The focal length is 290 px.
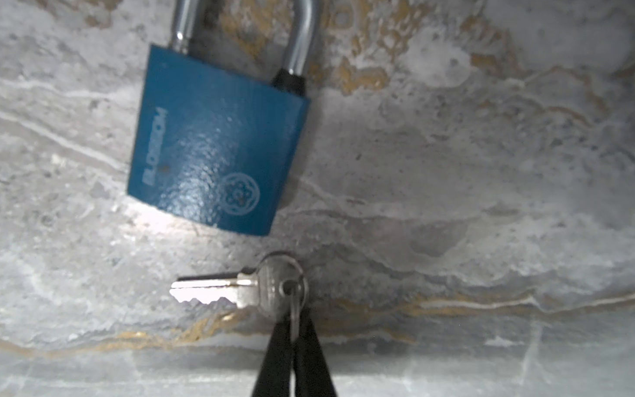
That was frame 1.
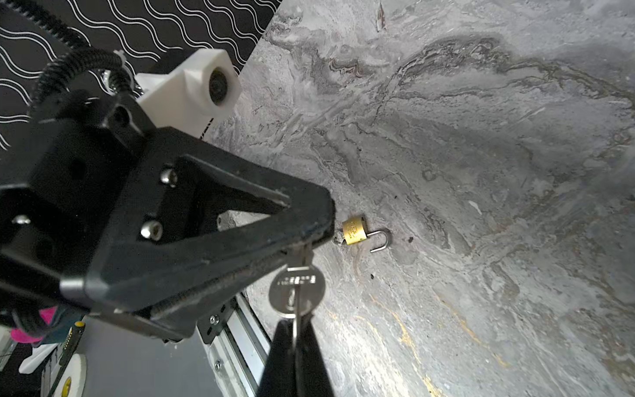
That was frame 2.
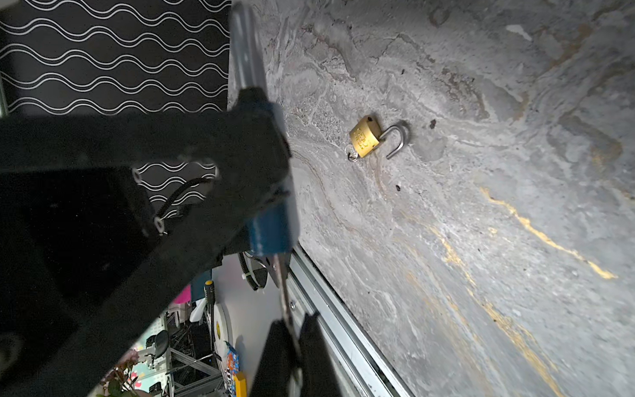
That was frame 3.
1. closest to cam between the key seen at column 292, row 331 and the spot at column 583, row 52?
The key seen at column 292, row 331.
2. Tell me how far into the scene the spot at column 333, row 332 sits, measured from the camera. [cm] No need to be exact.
33 centimetres.
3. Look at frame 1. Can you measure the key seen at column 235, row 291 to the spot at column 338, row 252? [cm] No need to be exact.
3 centimetres.
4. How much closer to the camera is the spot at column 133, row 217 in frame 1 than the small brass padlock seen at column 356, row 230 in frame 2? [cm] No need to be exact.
24 centimetres.
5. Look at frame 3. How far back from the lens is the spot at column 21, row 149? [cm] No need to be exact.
5 centimetres.
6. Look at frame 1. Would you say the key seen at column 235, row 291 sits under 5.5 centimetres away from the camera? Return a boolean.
False
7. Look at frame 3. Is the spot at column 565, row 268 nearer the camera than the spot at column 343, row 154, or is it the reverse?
The spot at column 565, row 268.
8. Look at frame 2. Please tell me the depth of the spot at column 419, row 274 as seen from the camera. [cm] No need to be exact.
29 centimetres.
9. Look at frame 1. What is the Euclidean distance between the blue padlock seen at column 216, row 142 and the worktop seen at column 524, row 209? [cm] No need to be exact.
9 centimetres.
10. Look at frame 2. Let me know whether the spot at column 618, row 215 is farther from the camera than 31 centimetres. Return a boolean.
False
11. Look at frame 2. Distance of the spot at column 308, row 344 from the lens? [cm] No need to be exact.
8 centimetres.
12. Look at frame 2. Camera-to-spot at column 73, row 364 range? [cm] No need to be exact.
60 centimetres.
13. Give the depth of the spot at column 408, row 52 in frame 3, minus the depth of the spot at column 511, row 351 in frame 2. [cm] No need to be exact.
-3 centimetres.
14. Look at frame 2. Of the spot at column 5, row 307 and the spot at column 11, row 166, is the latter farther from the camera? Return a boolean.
False
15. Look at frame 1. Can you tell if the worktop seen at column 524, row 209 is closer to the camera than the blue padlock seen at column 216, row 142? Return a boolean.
False
